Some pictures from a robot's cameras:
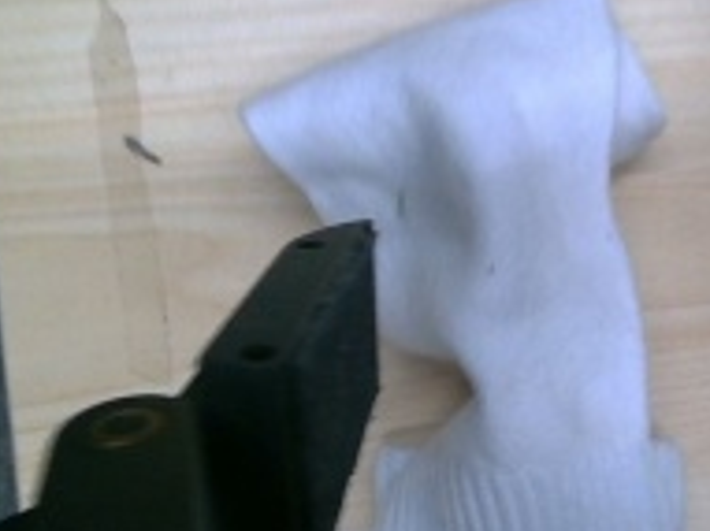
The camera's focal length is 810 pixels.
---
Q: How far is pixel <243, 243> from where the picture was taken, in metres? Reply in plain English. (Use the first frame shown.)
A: I'd estimate 0.202 m.
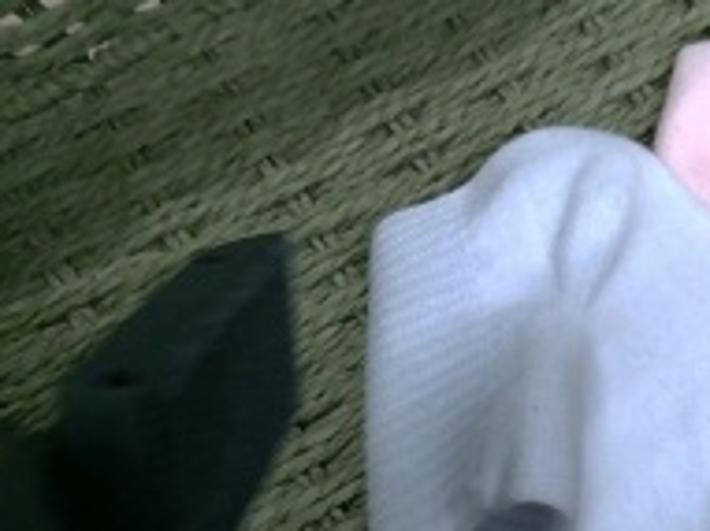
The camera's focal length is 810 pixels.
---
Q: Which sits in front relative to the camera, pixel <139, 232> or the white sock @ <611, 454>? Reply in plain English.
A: The white sock @ <611, 454> sits closer.
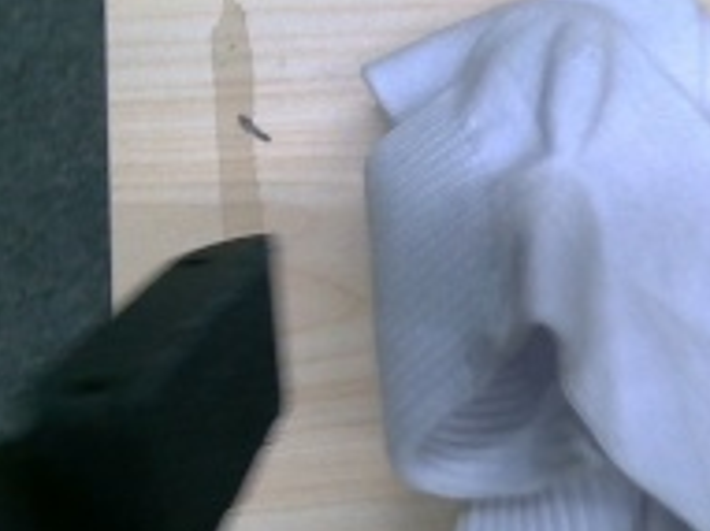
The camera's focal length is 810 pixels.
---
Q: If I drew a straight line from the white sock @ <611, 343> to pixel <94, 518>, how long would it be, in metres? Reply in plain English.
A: About 0.086 m apart.
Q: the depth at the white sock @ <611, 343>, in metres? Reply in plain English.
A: Close to 0.130 m.
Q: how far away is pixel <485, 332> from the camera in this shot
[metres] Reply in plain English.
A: Estimated at 0.146 m.
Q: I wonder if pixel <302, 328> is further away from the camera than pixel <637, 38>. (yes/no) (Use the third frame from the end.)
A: no
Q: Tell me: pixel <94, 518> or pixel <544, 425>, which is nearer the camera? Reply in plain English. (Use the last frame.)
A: Pixel <94, 518> is nearer.
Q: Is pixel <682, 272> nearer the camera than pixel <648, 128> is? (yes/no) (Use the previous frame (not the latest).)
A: yes
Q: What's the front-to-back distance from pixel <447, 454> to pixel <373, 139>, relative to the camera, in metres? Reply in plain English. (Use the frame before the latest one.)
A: Estimated 0.050 m.
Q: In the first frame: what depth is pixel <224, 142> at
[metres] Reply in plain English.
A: Around 0.204 m.
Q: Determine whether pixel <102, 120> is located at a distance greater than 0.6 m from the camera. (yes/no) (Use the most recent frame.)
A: yes
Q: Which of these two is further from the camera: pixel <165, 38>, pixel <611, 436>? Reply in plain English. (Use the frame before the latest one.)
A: Pixel <165, 38> is the farther one.
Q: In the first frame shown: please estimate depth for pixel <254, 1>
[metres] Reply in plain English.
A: I'd estimate 0.205 m.
